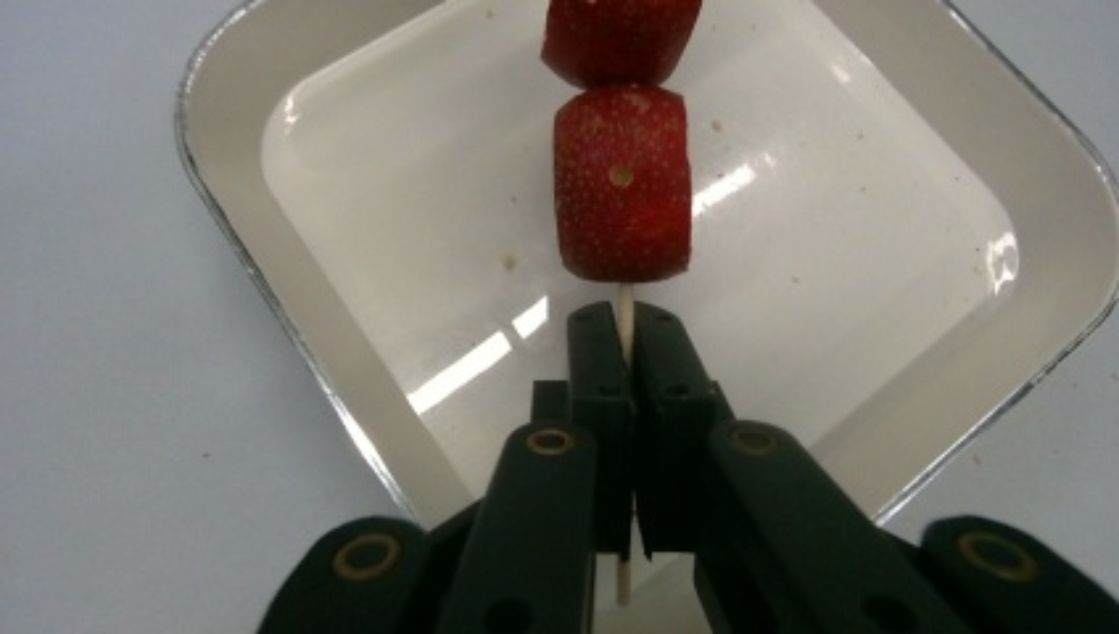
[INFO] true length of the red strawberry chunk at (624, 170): 27 mm.
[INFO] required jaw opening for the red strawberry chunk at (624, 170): 19 mm.
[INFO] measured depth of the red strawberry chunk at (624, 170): 77 mm.
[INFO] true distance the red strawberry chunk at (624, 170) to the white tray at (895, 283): 82 mm.
